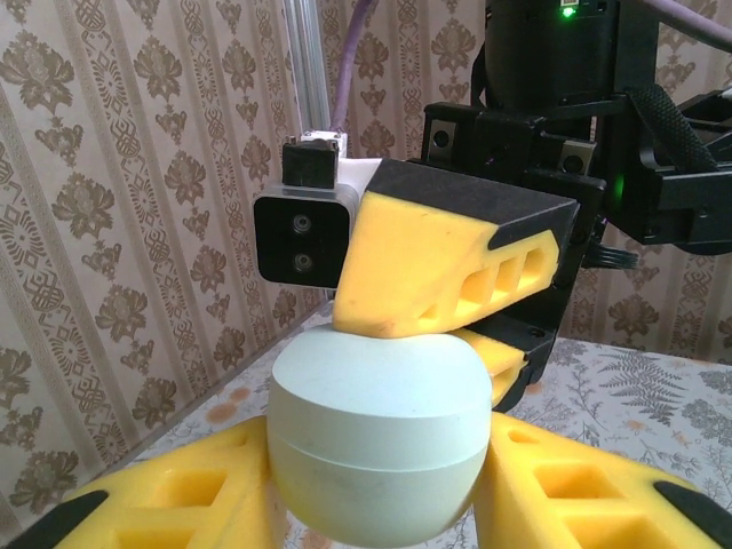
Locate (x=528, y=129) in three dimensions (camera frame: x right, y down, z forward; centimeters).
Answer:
(4.9, -4.5, 13.7)

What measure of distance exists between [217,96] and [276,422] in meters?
0.662

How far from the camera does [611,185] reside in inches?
8.72

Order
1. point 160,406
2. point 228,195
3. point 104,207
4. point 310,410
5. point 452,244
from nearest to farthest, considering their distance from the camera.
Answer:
point 310,410, point 452,244, point 104,207, point 160,406, point 228,195

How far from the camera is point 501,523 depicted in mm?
65

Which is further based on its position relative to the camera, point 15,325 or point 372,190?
point 15,325

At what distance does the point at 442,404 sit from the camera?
0.216 feet

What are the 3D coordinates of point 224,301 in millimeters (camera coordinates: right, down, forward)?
(-226, 41, 692)

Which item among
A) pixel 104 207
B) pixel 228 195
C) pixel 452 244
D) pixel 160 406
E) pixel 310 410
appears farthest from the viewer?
pixel 228 195

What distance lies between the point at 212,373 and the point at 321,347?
65.9cm

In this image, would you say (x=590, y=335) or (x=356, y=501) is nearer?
(x=356, y=501)

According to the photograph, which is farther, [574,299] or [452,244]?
[574,299]

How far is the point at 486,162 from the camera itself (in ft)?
0.481

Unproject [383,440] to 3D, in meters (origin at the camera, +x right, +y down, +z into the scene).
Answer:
(0.002, 0.023, 0.063)

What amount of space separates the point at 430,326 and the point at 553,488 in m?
0.038

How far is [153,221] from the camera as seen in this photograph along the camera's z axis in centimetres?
57.1

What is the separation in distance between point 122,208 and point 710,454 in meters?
0.710

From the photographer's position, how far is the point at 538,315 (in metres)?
0.155

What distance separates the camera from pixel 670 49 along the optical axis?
0.543 m

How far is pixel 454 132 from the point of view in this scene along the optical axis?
0.502 feet

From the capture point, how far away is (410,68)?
702 mm

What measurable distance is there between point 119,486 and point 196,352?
63.6cm

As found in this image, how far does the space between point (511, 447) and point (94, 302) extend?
0.560 metres
